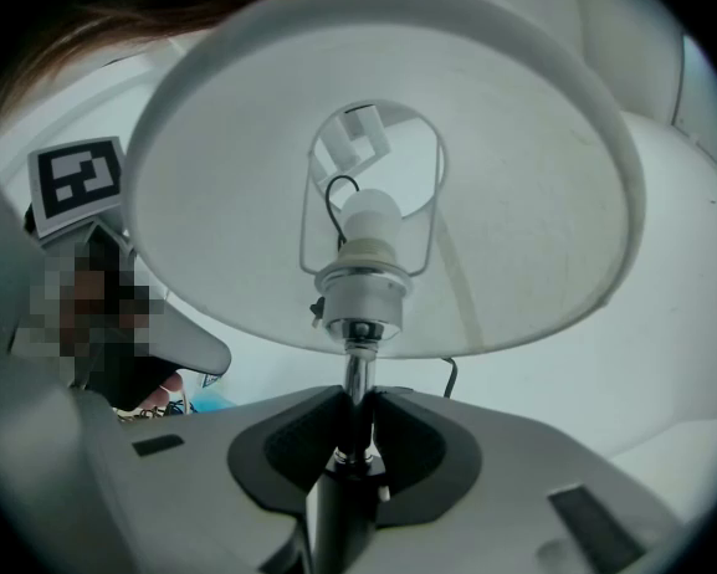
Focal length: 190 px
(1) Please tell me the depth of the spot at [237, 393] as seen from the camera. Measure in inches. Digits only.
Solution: 17.8
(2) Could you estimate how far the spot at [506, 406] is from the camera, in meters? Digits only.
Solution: 0.238
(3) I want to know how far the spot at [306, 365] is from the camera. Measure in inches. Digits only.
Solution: 17.7
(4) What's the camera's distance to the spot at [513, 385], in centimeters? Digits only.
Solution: 24.8
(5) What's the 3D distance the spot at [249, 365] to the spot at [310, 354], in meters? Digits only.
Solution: 0.229
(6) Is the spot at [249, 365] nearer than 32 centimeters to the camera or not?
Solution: No.
